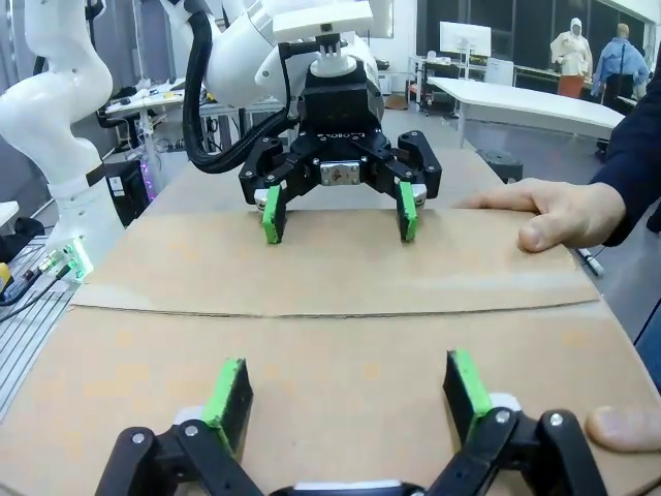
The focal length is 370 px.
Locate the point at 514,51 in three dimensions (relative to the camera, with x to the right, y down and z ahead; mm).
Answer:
(2734, -3095, 4504)

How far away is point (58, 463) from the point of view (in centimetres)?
11.5

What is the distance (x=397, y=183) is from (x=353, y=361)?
140 millimetres

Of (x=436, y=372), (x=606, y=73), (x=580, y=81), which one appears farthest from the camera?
(x=580, y=81)

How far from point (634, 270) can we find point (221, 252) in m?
2.47

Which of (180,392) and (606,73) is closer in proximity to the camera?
(180,392)

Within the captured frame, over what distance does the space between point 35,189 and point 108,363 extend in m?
3.54

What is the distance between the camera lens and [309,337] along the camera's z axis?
0.615 feet

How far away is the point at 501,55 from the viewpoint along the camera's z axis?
452.3cm

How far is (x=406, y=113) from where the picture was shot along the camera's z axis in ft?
14.57

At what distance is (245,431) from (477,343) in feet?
0.41

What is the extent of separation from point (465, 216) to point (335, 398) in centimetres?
19.7

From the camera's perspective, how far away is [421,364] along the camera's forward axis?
0.17m

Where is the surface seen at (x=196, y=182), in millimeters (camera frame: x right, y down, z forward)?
(-239, -133, 619)

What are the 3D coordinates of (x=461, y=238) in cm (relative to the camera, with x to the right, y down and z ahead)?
(9.4, -1.4, 26.0)

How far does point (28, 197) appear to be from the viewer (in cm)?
244.9

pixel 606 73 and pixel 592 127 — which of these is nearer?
pixel 592 127

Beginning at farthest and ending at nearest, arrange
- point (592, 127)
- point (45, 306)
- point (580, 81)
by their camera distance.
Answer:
point (580, 81) → point (592, 127) → point (45, 306)

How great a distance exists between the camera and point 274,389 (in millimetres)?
147

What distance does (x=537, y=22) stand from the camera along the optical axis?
13.927 feet

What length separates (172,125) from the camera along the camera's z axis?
211.9 centimetres

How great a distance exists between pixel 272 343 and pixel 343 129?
7.51 inches

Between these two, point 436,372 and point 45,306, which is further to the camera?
point 45,306
